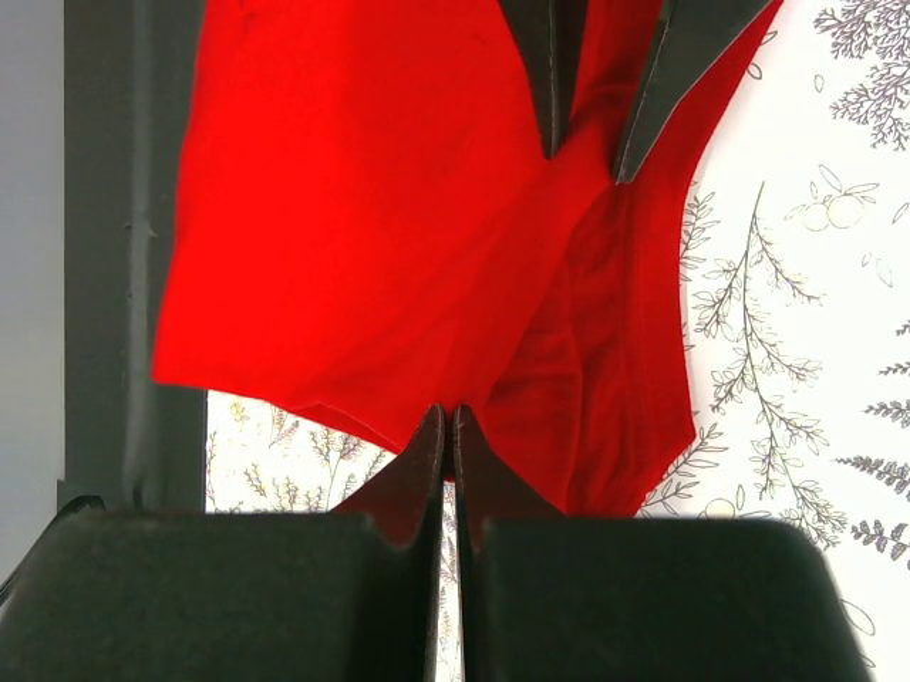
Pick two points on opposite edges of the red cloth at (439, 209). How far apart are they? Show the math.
Actual size ~ 20.1 cm
Edges: (182, 158), (677, 257)
Size in pixels = sqrt((677 - 182)**2 + (257 - 158)**2) = 505 px
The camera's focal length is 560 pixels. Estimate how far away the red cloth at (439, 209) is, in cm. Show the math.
Distance = focal length * actual size / size in pixels = 560 * 20.1 / 505 = 22.3 cm
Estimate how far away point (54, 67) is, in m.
0.33
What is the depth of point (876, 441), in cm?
17.2
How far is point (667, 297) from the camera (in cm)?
19.1
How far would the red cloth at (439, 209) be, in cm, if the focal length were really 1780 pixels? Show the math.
Distance = focal length * actual size / size in pixels = 1780 * 20.1 / 505 = 70.8 cm
